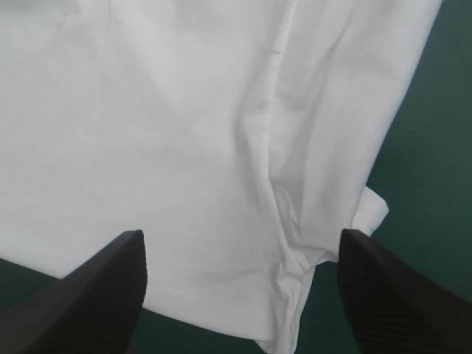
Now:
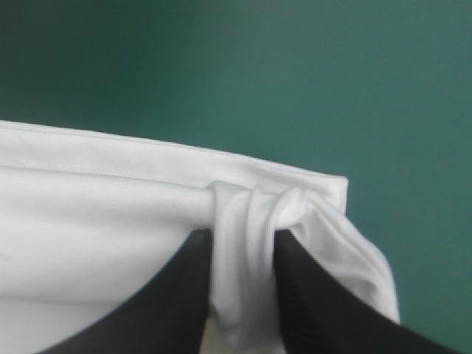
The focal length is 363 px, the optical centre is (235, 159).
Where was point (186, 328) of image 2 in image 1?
on the gripper
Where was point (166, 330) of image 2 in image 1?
on the gripper
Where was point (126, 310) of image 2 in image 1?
on the gripper
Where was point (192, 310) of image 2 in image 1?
on the gripper
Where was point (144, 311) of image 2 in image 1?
on the gripper
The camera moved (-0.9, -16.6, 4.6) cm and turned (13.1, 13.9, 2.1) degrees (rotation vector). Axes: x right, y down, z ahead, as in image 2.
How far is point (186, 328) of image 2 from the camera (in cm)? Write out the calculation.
Match in image 1: it moves with the camera, so can't triangulate
Estimated depth: about 7.8 cm
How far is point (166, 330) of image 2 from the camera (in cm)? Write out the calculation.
Match in image 1: it moves with the camera, so can't triangulate
Estimated depth: about 6.6 cm
